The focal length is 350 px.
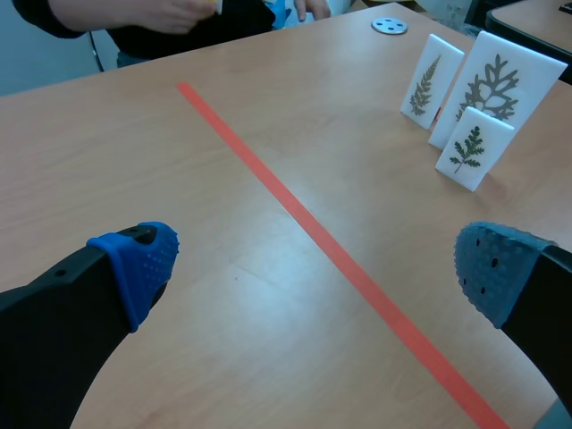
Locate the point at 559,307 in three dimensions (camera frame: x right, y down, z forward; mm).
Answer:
(60, 19, 78)

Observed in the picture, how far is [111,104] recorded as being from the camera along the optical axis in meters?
0.506

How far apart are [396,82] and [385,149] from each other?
188 millimetres

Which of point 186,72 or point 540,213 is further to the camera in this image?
point 186,72

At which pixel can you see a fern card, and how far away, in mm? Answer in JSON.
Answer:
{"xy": [428, 82], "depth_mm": 482}

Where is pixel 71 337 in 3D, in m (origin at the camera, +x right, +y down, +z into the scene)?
(-0.046, 0.024, 0.073)

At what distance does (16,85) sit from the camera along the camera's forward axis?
897 mm

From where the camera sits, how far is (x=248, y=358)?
0.292m

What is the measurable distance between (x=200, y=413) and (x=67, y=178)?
0.311 metres

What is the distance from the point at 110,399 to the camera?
26.6cm

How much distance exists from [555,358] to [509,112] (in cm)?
40.7

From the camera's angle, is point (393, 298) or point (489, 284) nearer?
point (489, 284)

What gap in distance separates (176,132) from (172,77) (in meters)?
0.147

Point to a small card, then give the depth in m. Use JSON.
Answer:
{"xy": [466, 148], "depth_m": 0.412}

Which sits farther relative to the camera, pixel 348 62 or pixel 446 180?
pixel 348 62

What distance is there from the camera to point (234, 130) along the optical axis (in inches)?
18.97

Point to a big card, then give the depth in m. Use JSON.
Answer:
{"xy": [492, 87], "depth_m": 0.399}

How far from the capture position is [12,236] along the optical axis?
1.158 ft

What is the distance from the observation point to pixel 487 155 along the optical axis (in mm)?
399

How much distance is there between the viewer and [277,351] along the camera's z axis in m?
0.297
